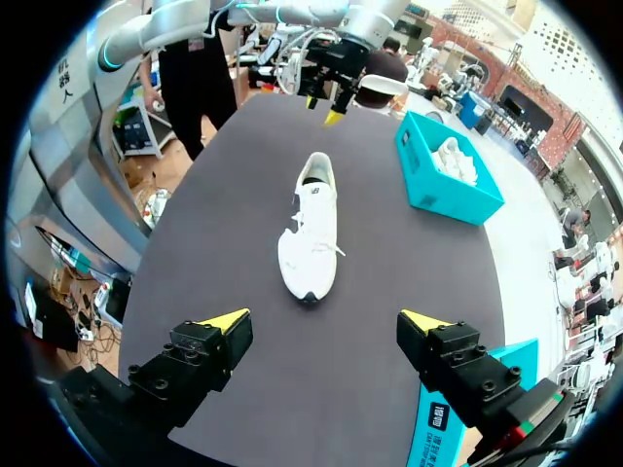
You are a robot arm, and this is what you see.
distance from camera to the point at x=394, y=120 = 0.82 meters.
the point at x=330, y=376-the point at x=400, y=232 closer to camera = The point at x=330, y=376.
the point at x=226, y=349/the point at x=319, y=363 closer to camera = The point at x=226, y=349.
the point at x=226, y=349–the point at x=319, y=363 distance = 0.30 meters.
